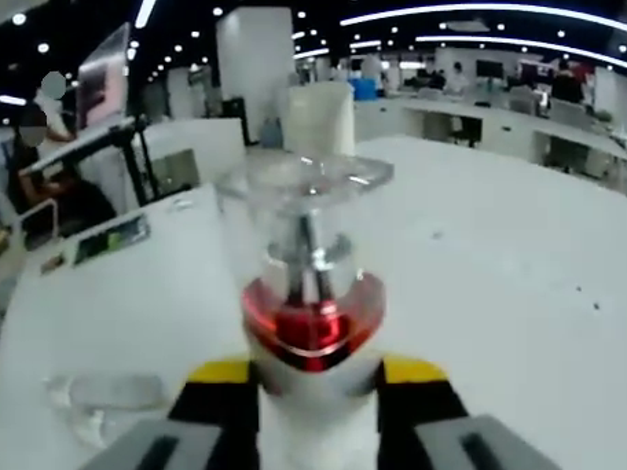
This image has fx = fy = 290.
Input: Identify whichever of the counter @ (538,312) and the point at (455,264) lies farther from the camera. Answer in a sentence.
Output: It's the point at (455,264).
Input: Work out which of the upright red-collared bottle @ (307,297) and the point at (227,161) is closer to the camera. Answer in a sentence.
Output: Pretty sure it's the upright red-collared bottle @ (307,297).
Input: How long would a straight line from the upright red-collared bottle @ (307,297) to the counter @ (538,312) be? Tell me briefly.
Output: Around 25.6 centimetres.
